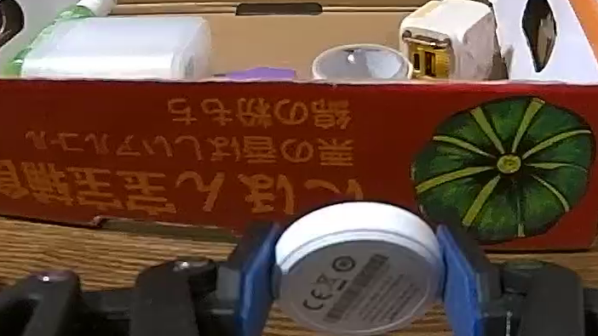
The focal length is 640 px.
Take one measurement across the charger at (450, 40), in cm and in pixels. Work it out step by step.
Real size ≈ 4.9 cm
Edges: (401, 48), (496, 34)
Size in pixels = √((496 − 401)² + (48 − 34)²) = 96 px
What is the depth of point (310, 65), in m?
0.358
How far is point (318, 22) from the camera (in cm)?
40.7
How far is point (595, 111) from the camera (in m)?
0.185
